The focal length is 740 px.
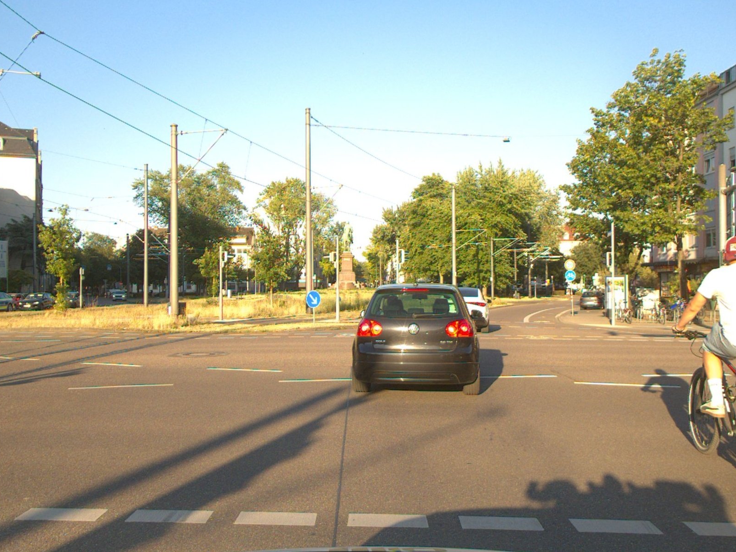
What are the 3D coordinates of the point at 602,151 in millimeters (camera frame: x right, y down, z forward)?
(15867, -8060, 50605)

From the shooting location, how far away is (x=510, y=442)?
710 centimetres

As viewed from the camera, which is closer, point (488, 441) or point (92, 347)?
point (488, 441)

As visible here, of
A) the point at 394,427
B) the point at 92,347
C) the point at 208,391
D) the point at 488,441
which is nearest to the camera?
the point at 488,441

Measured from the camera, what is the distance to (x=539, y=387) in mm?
10795

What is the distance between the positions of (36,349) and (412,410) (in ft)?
40.4

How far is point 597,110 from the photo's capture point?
2066 inches

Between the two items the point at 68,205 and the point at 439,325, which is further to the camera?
the point at 68,205

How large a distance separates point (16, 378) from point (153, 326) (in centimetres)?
1444

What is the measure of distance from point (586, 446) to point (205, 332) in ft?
61.2

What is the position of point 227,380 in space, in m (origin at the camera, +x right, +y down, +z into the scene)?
(-2.19, 1.55, 11.53)

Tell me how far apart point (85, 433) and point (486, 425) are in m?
4.14

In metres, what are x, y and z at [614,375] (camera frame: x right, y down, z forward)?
(3.99, 1.54, 12.18)

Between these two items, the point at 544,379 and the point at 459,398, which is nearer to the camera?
the point at 459,398

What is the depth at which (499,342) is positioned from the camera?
19.0 m

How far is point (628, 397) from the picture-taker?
33.4ft

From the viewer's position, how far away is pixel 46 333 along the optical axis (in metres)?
23.2

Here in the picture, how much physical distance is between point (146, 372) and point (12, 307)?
43.6 meters

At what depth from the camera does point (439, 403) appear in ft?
30.3

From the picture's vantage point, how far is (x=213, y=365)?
45.5 feet

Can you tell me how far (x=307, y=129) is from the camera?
42801 millimetres

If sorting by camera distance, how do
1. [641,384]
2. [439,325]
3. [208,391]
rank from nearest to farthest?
1. [439,325]
2. [208,391]
3. [641,384]

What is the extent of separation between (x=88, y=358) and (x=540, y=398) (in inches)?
399
